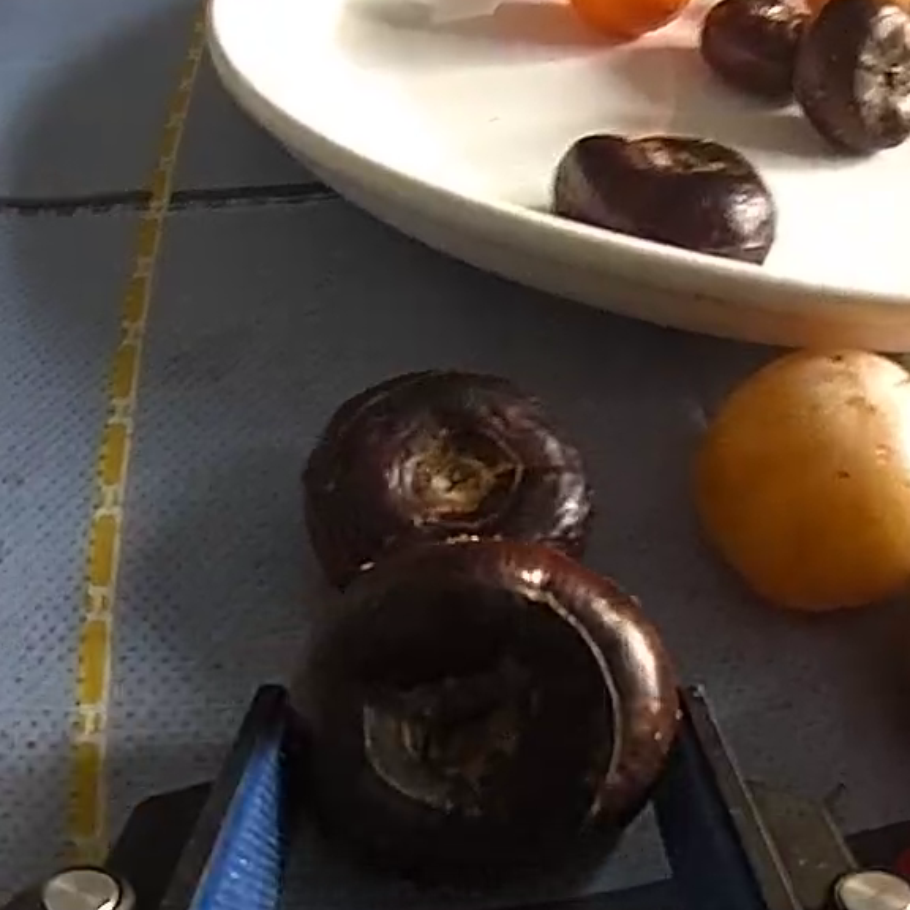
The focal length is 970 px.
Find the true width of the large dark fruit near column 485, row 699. Around 42 millimetres across.
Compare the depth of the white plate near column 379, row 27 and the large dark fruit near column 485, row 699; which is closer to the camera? The large dark fruit, it seems.
